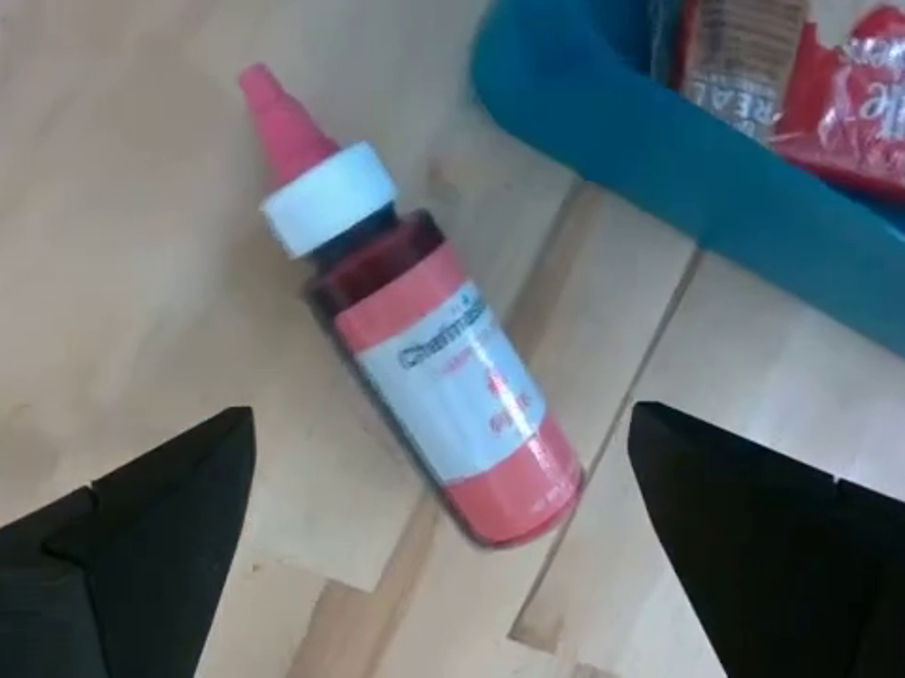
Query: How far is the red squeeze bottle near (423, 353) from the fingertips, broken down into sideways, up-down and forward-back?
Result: Left 0.6 cm, then up 0.7 cm, then forward 2.2 cm.
